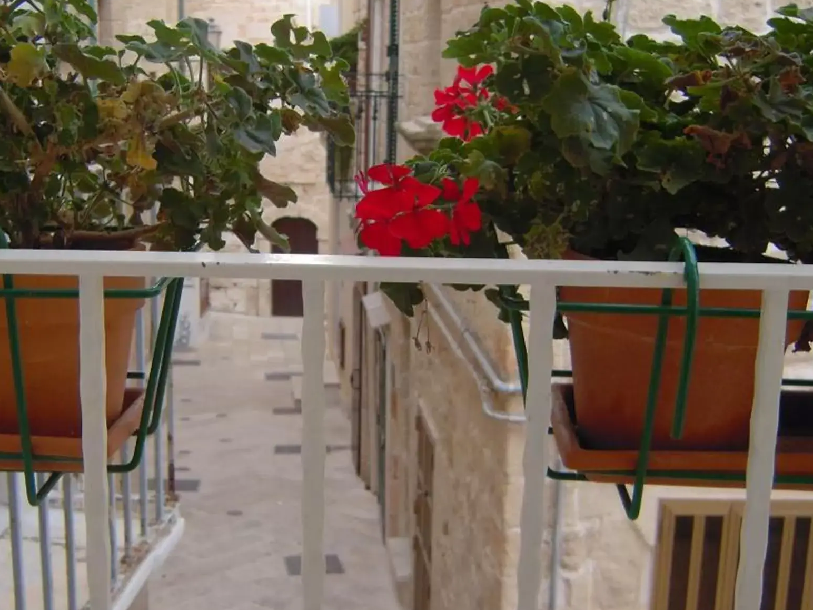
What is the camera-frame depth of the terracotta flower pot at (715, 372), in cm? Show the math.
Edge pixels: (572, 368), (755, 368)
Actual size parallel to the image plane ≈ 22.4 cm
Apparent size = 755 - 572 = 183 px
Focal length ≈ 1200 px
Distance = focal length · actual size / apparent size = 1200 · 22.4 / 183 = 146.9 cm
